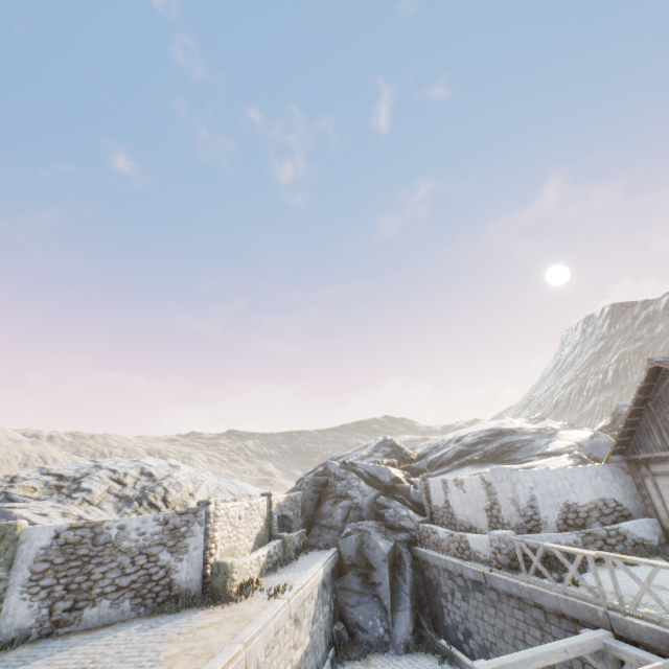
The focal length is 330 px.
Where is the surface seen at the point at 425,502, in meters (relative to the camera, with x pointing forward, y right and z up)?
(17.64, 4.82, -8.85)

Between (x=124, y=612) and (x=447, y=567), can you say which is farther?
(x=447, y=567)

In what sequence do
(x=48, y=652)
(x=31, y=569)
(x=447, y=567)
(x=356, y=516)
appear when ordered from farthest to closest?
(x=356, y=516) → (x=447, y=567) → (x=31, y=569) → (x=48, y=652)

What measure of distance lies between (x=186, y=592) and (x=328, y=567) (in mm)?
6395

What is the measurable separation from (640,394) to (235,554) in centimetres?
1672

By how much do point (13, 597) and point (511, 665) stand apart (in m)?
13.6

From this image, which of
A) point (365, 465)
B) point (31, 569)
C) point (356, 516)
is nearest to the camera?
point (31, 569)

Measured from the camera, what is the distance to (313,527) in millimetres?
20734

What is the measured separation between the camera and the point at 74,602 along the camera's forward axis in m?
10.5

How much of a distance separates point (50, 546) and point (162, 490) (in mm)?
8951

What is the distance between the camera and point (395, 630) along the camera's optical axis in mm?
14180

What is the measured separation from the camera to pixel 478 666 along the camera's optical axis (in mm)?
6453

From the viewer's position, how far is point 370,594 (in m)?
15.5

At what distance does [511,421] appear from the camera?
99.1 feet

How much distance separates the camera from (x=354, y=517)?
18.6 metres

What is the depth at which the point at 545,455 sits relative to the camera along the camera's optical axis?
23.1 m

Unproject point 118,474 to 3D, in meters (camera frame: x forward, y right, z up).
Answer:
(20.39, -13.16, -8.51)

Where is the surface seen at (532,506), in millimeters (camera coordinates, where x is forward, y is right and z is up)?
(12242, 7250, -6293)

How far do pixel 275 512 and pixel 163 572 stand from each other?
7402mm

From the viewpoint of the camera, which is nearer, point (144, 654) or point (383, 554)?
point (144, 654)

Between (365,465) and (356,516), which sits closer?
(356,516)

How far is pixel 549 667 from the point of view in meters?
9.00

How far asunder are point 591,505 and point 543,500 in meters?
1.80
